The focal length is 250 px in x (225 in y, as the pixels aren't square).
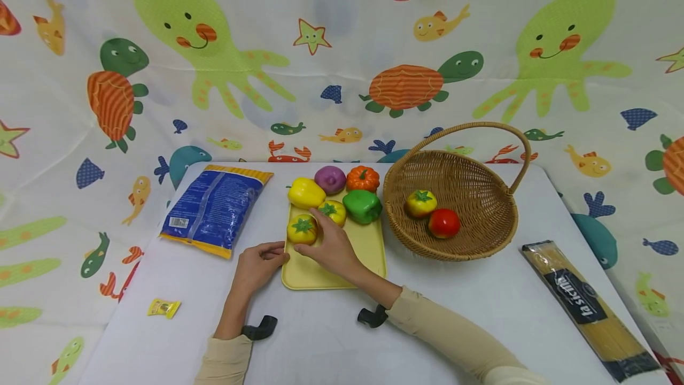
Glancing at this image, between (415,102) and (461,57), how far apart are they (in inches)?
4.68

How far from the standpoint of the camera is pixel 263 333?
44.4cm

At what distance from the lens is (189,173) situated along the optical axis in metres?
0.696

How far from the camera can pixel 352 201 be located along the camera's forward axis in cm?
58.0

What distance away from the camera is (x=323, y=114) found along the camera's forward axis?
1.893 ft

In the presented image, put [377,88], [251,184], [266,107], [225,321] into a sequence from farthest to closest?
1. [251,184]
2. [266,107]
3. [377,88]
4. [225,321]

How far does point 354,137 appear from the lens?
2.071 ft

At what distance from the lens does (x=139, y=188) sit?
0.527 meters

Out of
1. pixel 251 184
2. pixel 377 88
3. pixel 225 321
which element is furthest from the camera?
pixel 251 184

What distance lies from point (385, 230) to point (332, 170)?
0.667ft

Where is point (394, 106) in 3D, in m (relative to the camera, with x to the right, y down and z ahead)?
(0.100, -0.209, 0.543)

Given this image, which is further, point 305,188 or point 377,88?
point 305,188

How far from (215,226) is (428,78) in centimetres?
56.7

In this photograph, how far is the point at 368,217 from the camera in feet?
1.881

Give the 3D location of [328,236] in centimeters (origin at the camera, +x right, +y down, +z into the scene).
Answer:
(-3.5, 8.7, 45.1)

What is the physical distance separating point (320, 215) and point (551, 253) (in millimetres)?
492

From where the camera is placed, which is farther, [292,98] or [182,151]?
[182,151]

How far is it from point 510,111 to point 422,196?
0.288m

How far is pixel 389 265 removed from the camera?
54.0cm

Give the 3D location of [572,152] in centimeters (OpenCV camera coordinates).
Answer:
(54.6, -10.9, 60.8)

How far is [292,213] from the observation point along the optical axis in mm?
614

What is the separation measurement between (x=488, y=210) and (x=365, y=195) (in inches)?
10.82

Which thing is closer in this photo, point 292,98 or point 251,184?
point 292,98
